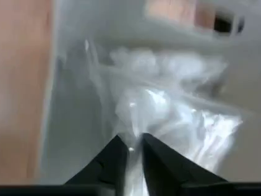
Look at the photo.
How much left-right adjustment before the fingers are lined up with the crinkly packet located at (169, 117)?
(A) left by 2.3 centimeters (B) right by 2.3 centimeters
(B) right by 2.3 centimeters
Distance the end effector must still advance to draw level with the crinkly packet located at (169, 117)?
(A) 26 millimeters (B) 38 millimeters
(A) 26 millimeters
